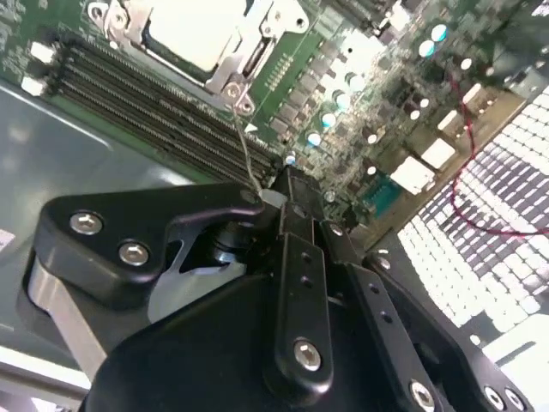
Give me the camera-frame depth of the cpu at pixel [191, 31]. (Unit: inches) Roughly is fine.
Depth: 7 in.
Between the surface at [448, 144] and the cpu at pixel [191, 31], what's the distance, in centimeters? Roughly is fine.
approx 16 cm
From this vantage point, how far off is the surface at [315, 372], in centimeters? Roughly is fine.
The depth is 6 cm.
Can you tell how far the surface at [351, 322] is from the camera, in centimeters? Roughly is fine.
I'd say 9 cm.
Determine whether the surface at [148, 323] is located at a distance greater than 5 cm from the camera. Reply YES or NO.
YES
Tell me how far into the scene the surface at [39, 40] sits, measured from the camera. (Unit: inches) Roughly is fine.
7 in.
